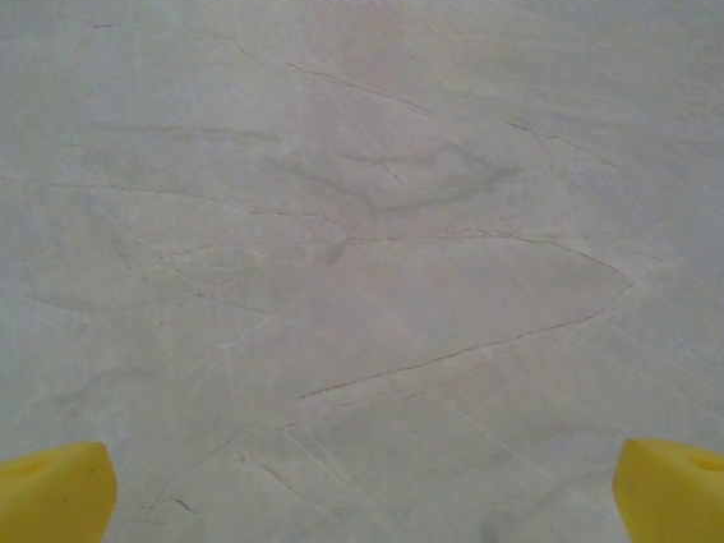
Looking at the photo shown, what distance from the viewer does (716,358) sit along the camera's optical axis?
15.8 centimetres

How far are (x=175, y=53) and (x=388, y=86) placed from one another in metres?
0.10

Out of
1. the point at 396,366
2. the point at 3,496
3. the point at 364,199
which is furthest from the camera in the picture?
the point at 364,199

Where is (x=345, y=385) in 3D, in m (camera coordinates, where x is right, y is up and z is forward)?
(-0.005, -0.033, 0.146)

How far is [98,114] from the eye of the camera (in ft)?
0.68

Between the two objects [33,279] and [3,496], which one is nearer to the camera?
[3,496]

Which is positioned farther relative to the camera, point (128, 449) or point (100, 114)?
point (100, 114)

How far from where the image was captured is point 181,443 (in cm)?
13.4

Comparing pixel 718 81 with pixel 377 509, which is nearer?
pixel 377 509

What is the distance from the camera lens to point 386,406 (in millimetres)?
143

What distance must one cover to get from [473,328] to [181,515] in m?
0.10

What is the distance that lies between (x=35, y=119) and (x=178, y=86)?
5.9 centimetres

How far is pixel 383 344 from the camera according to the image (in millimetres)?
155

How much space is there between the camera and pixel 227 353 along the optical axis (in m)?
0.15

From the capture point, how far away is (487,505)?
0.13 m

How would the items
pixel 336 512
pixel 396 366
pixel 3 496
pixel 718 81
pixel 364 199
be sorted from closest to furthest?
pixel 3 496 → pixel 336 512 → pixel 396 366 → pixel 364 199 → pixel 718 81

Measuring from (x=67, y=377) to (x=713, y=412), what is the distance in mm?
190

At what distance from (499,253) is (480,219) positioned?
0.054 feet

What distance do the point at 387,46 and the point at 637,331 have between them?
0.17 metres

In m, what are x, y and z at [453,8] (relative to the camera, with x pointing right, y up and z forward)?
(0.050, 0.143, 0.272)

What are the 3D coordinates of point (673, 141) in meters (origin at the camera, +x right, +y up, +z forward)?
(0.136, 0.057, 0.218)

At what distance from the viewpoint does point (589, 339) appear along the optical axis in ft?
0.52

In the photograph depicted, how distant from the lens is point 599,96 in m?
0.23
